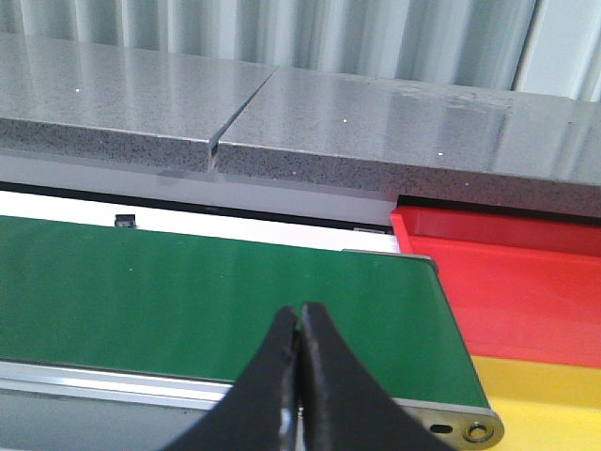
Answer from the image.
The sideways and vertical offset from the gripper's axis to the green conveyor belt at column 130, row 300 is 11 cm left and 9 cm down.
